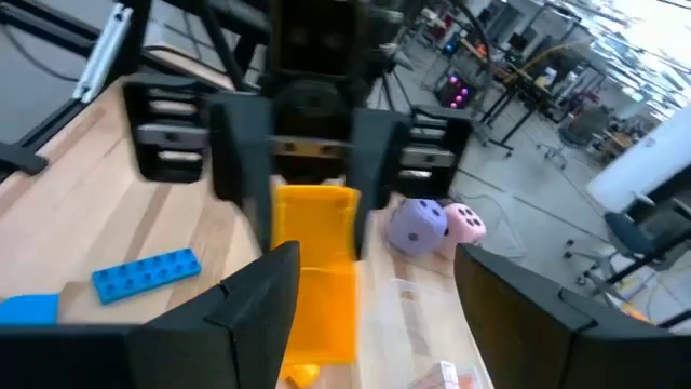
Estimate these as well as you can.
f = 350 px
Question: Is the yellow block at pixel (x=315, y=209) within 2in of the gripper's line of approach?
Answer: yes

